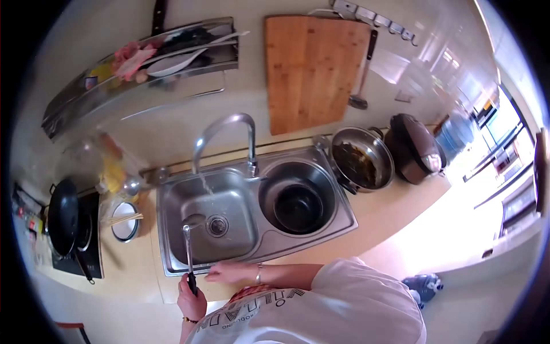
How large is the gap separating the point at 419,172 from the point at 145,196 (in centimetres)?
122.7

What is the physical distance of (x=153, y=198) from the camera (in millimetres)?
591

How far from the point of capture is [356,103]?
664mm

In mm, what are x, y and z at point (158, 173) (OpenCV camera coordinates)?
(-513, 2, 629)

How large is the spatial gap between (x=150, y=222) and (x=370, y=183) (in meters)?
0.963

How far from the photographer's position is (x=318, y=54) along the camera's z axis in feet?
1.365

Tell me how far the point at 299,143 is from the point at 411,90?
42.62 inches

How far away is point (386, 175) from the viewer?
0.739 meters

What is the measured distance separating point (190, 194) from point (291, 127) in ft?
1.907

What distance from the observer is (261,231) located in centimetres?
61.8

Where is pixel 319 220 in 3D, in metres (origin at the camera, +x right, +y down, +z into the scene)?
(0.170, 0.197, 0.712)

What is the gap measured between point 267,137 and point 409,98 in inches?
34.36

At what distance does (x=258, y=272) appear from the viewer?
1.215ft

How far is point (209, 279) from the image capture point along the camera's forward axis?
0.383 m

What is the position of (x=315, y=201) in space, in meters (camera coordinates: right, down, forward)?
(0.158, 0.122, 0.749)

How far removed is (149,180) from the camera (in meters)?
0.614

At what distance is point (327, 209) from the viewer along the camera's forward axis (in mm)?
737
